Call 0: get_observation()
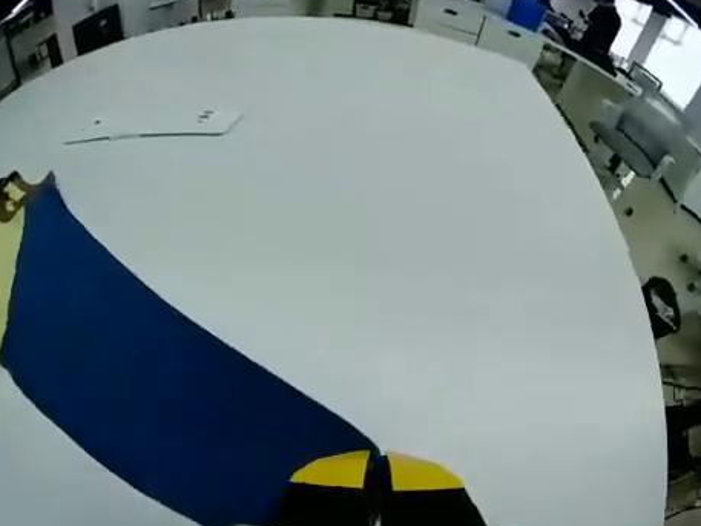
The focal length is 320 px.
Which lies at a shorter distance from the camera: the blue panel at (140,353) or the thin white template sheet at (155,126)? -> The blue panel
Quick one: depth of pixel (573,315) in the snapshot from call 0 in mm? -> 199 mm
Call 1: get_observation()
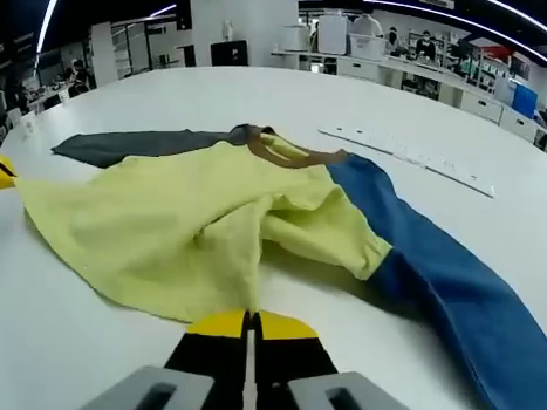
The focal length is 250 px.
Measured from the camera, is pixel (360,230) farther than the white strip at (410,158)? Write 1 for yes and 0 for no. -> 0
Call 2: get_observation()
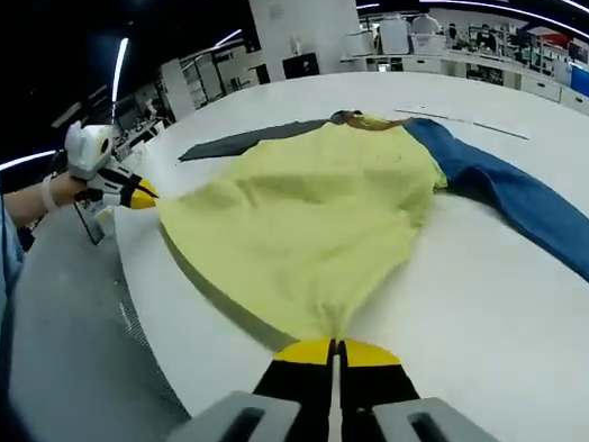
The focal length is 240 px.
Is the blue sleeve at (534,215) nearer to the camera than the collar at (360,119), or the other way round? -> The blue sleeve
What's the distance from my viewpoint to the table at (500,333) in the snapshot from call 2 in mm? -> 98 mm
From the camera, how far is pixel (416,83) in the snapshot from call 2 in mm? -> 622 mm
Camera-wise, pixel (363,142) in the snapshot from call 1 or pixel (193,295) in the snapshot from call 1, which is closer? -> Pixel (193,295) in the snapshot from call 1
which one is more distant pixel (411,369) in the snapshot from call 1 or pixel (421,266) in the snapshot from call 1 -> Pixel (421,266) in the snapshot from call 1
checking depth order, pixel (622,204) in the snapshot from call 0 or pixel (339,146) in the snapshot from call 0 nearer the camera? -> Pixel (339,146) in the snapshot from call 0
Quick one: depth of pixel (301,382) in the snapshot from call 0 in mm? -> 160 mm
